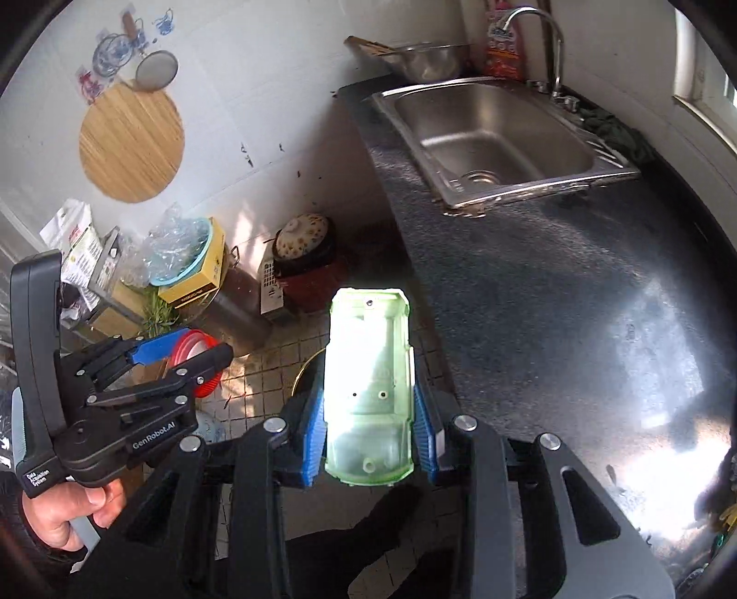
Q1. How wide should I open the fingers to get around the pale green plastic tray (m)? Return JSON.
A1. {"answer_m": 0.032}

Q2. what is distance of the pale green plastic tray to the camera
Give it in m. Return JSON.
A2. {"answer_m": 0.105}

